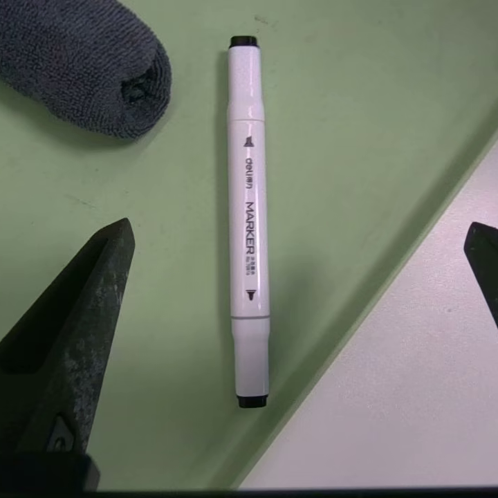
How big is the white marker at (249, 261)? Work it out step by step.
Actual span ≈ 15.2 cm
Endpoints: (245, 36), (252, 406)
Span in pixels = sqrt((252 - 245)^2 + (406 - 36)^2) = 370 px
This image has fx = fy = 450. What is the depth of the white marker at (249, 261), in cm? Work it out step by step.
Depth = focal length * actual span / span in pixels = 450 * 15.2 / 370 = 18.5 cm
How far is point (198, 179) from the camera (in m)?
0.20
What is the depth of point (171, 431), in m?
0.19
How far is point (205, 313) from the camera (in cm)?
19.3
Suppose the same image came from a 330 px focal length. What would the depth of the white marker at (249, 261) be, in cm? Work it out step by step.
Depth = focal length * actual span / span in pixels = 330 * 15.2 / 370 = 13.6 cm
